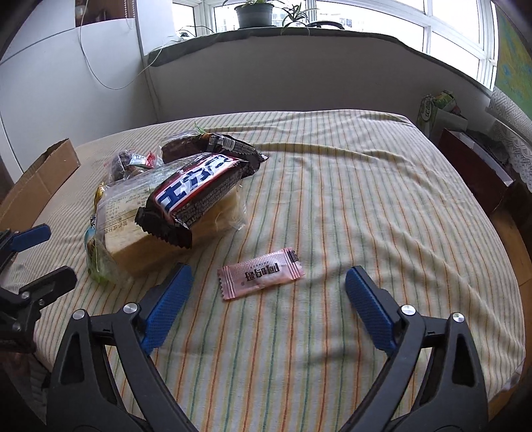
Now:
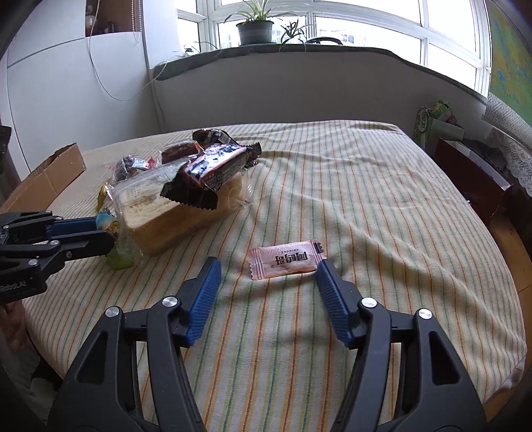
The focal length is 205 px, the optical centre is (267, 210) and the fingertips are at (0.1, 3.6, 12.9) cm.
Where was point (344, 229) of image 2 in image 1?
[368, 235]
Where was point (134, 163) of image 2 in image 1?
[132, 160]
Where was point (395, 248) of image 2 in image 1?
[416, 256]
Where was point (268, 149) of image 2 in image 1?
[278, 141]
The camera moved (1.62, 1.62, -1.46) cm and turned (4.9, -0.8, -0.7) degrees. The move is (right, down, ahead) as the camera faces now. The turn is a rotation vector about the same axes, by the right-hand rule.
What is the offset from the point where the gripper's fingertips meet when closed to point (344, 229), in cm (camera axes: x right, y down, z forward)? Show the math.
In image 1: (368, 235)
Lens distortion: too large to triangulate
Depth by eye ≈ 14.3 cm
Right of the camera ≈ 5.7 cm
Down from the camera ≈ 1.4 cm
Offset = (right, down, depth) - fingertips = (5.7, 1.4, 14.3) - (0.1, 3.6, 12.9) = (5.6, -2.2, 1.4) cm
Is that point where the fingertips would close? no
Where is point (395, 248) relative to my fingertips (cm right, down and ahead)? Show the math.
In image 1: (416, 256)
Lens distortion: too large to triangulate
Depth by eye ≈ 12.2 cm
Right of the camera ≈ 9.0 cm
Down from the camera ≈ 2.7 cm
Offset = (right, down, depth) - fingertips = (9.0, 2.7, 12.2) - (0.1, 3.6, 12.9) = (8.9, -0.9, -0.7) cm
Is that point where the fingertips would close? no
